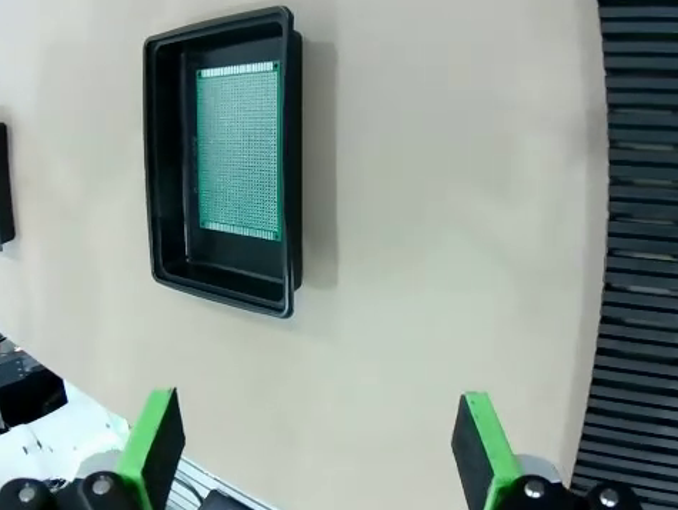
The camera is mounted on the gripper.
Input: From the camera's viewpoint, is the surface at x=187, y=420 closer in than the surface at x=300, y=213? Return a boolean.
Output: false
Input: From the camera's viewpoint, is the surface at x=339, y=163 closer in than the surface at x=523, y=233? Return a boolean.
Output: false
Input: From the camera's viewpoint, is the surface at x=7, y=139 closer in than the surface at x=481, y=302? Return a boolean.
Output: false
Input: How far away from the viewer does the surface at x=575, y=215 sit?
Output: 235 millimetres
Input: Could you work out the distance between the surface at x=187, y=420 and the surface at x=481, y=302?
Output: 319 millimetres
